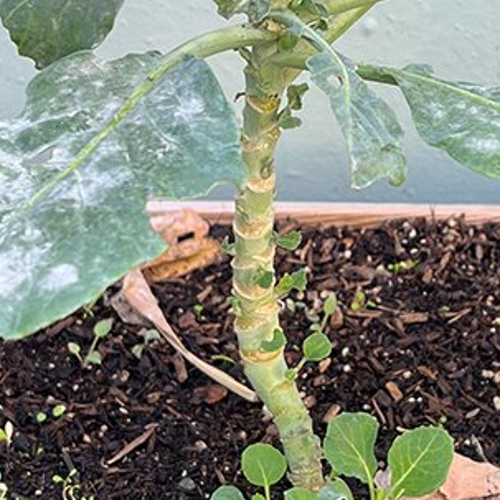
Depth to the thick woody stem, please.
Somewhere near 0.662 m.

